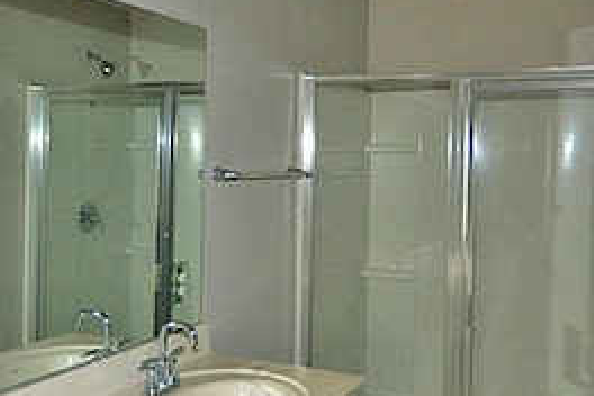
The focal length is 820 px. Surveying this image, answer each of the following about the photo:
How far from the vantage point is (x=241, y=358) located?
2781mm

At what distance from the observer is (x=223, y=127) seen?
2720 mm

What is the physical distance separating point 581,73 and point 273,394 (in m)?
1.64

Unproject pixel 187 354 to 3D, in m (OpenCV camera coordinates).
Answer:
(-0.34, 0.49, 2.54)

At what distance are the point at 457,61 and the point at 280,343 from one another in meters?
1.61

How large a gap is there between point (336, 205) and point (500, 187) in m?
0.69

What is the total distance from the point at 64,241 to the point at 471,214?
1.80 metres

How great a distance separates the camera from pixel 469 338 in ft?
10.7

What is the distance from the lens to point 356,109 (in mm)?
3659

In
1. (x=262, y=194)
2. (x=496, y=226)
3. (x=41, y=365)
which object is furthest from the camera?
(x=496, y=226)

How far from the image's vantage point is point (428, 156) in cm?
373

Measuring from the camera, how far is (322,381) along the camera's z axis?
2400 millimetres

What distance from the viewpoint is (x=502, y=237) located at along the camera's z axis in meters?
3.58

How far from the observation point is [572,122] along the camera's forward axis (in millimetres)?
3538

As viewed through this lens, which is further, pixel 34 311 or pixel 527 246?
pixel 527 246

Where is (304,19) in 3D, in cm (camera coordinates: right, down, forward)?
(2, -70, 335)

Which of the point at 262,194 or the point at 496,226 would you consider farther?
the point at 496,226

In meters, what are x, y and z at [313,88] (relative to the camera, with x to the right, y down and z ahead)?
(0.06, -0.42, 3.32)

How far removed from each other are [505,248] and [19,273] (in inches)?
90.4

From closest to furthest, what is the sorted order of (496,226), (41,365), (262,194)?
(41,365)
(262,194)
(496,226)

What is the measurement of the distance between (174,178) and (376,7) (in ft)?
6.31

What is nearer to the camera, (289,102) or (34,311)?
(34,311)

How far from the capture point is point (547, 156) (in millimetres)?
3584
